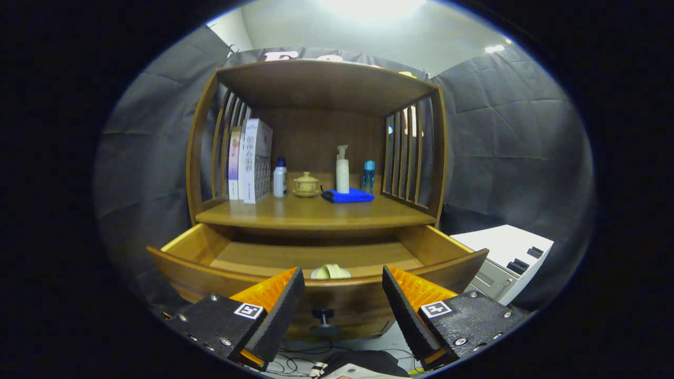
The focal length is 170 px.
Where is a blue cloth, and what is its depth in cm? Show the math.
Location: (356, 196)
Edge pixels: (322, 196), (371, 194)
Size in pixels = sqrt((371 - 322)^2 + (196 - 194)^2) = 49 px
Actual size ≈ 14.8 cm
Depth = focal length * actual size / size in pixels = 170 * 14.8 / 49 = 51.3 cm
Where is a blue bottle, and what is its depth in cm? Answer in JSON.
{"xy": [368, 174], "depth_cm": 57.1}
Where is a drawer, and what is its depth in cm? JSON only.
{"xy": [218, 259], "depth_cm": 30.0}
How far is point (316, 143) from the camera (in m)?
0.612
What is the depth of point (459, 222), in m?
0.906
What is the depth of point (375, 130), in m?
0.641
